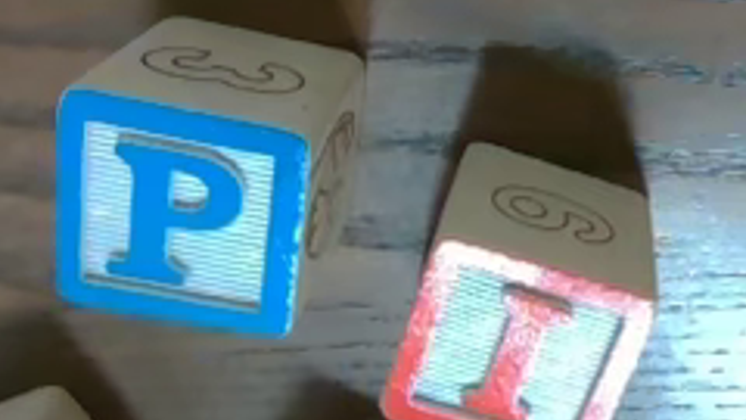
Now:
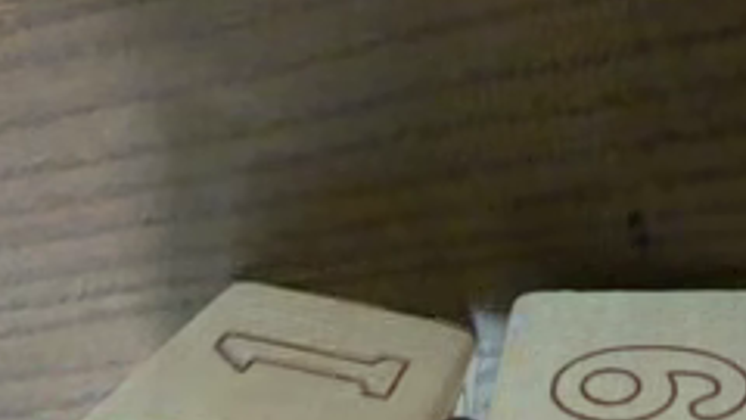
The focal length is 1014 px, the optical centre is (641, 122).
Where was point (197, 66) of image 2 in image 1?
out of view
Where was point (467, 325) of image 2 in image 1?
out of view
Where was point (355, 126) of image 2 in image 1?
out of view
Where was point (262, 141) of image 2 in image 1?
out of view
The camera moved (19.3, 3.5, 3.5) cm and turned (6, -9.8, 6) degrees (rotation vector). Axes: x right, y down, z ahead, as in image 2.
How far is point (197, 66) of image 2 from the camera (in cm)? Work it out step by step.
Match in image 1: out of view, so can't triangulate
Depth by eye: about 10.8 cm
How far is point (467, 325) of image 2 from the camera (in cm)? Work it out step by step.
Match in image 1: out of view, so can't triangulate
Depth by eye: about 11.3 cm
